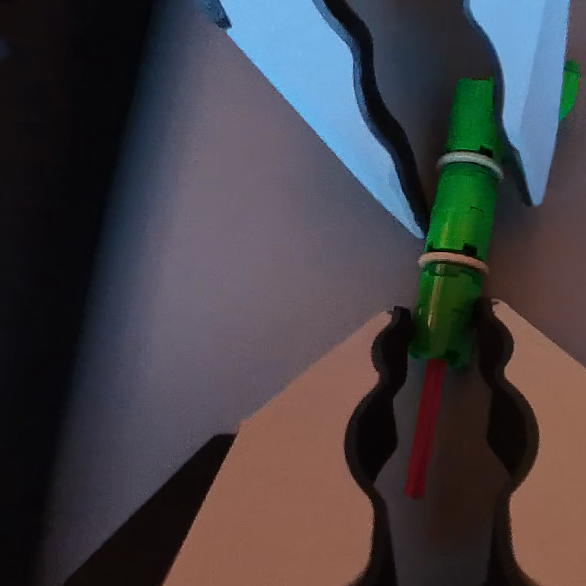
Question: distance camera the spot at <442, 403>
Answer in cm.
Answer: 14.7 centimeters

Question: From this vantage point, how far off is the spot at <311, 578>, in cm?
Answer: 7.0 centimeters

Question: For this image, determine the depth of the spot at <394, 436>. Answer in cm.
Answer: 10.8 centimeters

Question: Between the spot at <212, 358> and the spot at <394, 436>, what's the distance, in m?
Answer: 0.073 meters

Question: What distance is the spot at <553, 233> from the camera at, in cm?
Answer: 15.3 centimeters

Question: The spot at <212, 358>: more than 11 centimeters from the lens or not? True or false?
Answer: True

